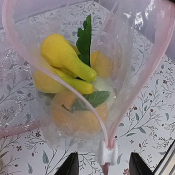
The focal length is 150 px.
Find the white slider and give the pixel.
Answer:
(107,151)

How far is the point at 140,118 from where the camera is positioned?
1.262ft

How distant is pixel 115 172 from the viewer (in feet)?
0.986

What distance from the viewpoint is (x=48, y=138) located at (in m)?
0.322

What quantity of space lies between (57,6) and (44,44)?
60.2 cm

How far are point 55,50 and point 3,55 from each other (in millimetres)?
389

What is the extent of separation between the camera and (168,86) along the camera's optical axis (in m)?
0.466

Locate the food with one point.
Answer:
(64, 55)

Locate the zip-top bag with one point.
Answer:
(139, 40)

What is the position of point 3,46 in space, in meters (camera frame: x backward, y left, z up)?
(-0.443, 0.301, 0.142)

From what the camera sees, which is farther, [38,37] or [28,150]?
[38,37]

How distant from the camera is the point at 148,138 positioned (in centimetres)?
35.5

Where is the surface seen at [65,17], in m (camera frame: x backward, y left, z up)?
(-0.574, 0.099, 0.299)

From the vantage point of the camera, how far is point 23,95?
366mm

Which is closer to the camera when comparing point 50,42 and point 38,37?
point 50,42

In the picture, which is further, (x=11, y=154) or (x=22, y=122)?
(x=22, y=122)

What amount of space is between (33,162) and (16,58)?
0.312 m

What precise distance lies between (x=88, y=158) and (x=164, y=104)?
0.957ft

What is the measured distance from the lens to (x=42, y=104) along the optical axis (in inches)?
14.31

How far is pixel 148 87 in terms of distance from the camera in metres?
0.447
